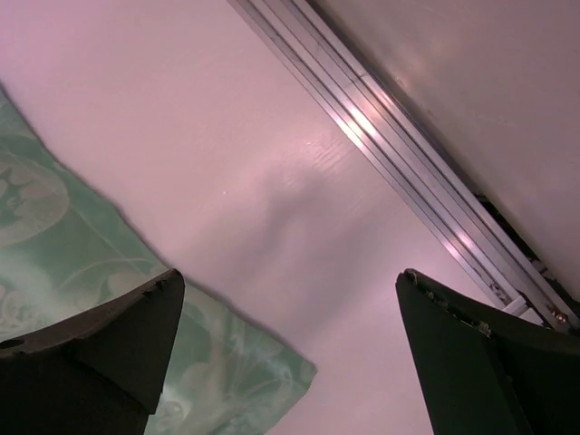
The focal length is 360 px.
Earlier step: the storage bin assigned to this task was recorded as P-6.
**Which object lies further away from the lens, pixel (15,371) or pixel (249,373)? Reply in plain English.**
It's pixel (249,373).

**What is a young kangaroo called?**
A joey

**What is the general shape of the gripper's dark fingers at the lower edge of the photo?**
Angular and wedge-like

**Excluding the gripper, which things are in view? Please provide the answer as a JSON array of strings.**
["green patterned item", "pale surface", "grooved metal rail", "greyish panel"]

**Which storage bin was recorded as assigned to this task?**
The storage bin assigned to this task was P-6.

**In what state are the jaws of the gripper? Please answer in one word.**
Open

